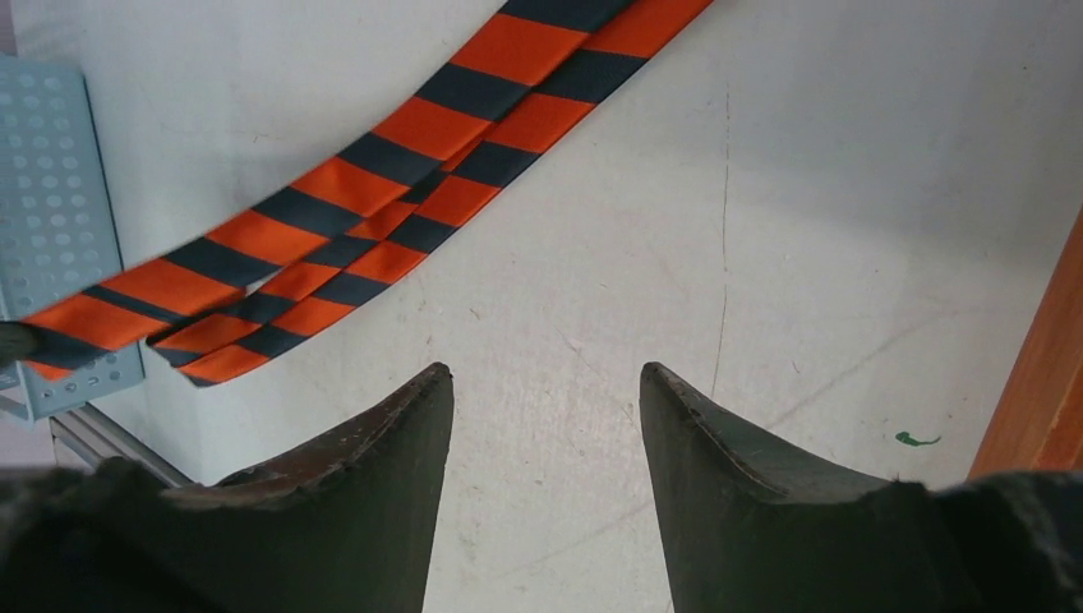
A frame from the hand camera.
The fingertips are 8.9 cm off the table.
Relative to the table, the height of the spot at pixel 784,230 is 0.0 cm.
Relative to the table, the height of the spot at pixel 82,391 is 4.9 cm.
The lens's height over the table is 20.9 cm.
